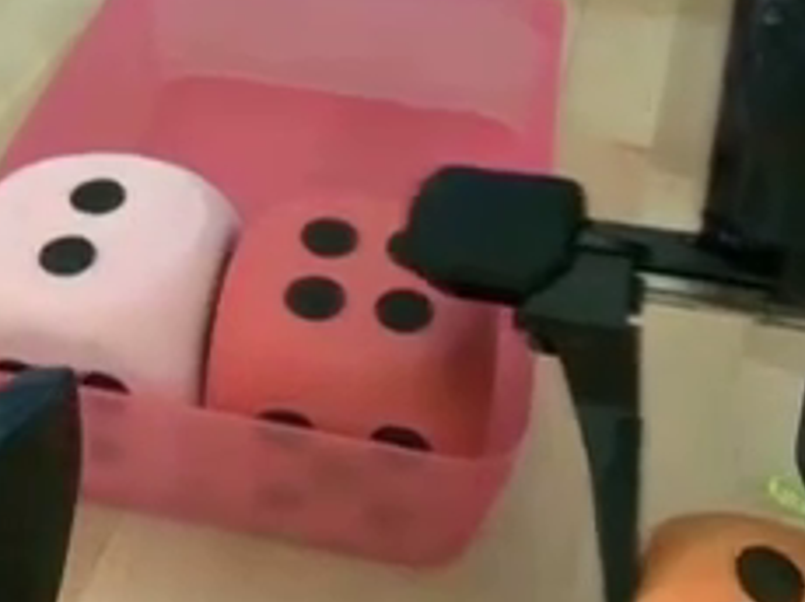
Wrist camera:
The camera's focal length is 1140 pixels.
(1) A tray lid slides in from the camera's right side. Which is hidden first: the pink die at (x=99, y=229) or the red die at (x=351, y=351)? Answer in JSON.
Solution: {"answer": "the red die"}
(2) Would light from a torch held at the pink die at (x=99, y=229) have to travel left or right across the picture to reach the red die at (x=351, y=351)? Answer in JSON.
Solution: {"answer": "right"}
